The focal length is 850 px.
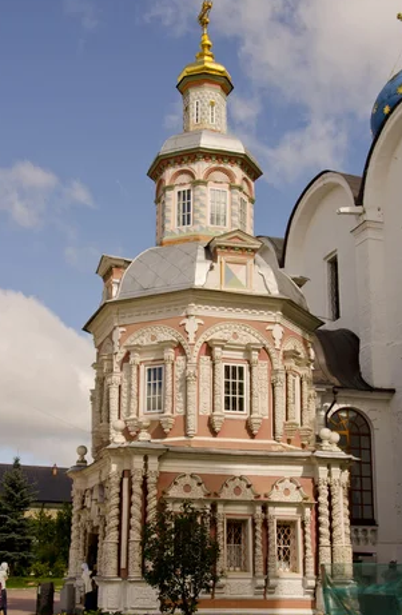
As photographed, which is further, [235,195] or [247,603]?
[235,195]

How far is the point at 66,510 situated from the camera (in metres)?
51.4

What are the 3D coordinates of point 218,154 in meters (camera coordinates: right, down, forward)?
(0.52, -4.57, 25.38)

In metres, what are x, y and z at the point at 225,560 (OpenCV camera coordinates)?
(0.56, 5.93, 19.55)

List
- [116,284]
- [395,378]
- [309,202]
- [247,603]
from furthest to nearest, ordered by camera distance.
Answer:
1. [309,202]
2. [395,378]
3. [116,284]
4. [247,603]

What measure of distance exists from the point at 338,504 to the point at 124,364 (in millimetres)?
6467

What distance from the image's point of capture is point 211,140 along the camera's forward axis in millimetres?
25570

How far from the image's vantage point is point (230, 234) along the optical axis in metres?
22.3

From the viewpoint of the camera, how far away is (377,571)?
20.1 meters

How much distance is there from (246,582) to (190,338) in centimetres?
603

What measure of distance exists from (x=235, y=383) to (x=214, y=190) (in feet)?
22.1

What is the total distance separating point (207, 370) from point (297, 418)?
2779 millimetres

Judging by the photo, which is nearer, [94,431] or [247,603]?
[247,603]

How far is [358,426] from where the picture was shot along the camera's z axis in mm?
27956

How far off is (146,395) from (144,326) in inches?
71.4

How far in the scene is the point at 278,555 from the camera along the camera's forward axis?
2017 centimetres

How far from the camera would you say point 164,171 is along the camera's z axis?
25832 millimetres

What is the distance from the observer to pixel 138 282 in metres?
22.5

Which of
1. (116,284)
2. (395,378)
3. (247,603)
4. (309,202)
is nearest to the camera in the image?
(247,603)

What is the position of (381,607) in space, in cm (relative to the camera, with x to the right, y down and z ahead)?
(385, 641, 1783)

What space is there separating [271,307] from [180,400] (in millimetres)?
3477

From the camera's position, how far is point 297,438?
855 inches

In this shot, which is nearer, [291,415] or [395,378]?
[291,415]
